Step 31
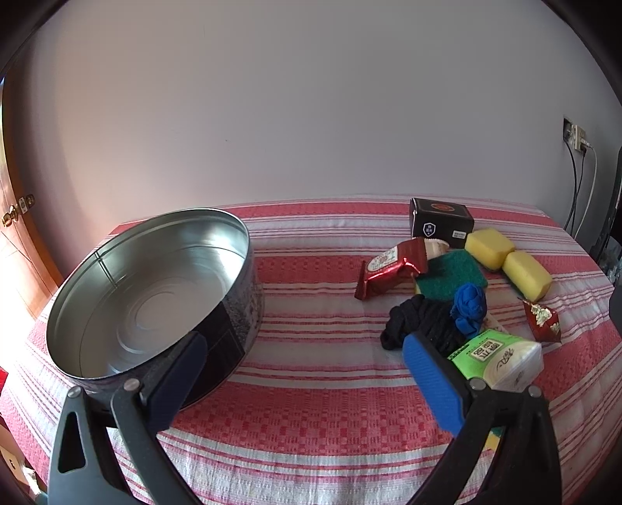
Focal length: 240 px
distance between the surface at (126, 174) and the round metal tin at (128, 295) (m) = 0.333
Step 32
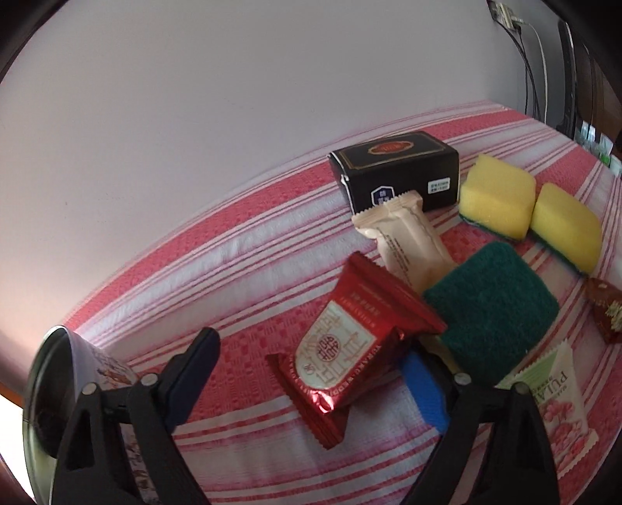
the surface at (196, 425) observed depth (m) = 0.117
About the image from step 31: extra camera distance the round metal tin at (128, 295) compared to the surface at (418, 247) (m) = 0.047
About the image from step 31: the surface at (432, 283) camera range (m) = 0.192
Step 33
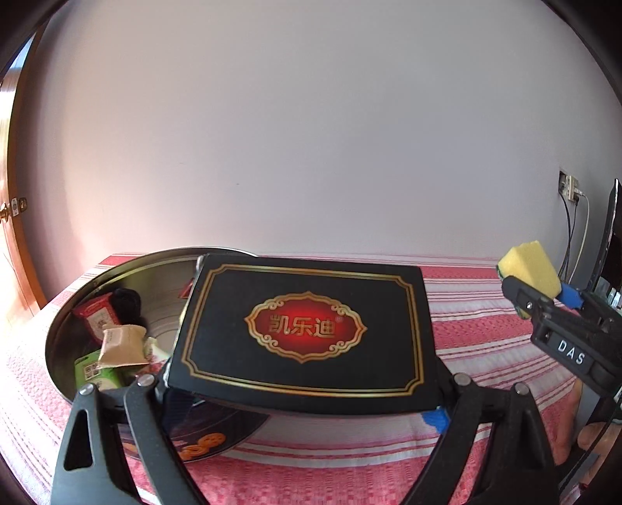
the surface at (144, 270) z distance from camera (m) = 0.261
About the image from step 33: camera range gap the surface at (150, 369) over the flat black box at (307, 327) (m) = 0.090
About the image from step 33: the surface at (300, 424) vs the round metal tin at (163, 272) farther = round metal tin at (163, 272)
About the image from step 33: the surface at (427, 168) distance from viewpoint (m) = 0.380
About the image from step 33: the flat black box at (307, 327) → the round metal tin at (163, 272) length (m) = 0.273
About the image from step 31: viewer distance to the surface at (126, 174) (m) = 0.404
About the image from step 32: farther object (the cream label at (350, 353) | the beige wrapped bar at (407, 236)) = beige wrapped bar
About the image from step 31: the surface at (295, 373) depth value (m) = 0.174
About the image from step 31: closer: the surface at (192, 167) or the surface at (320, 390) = surface at (320, 390)
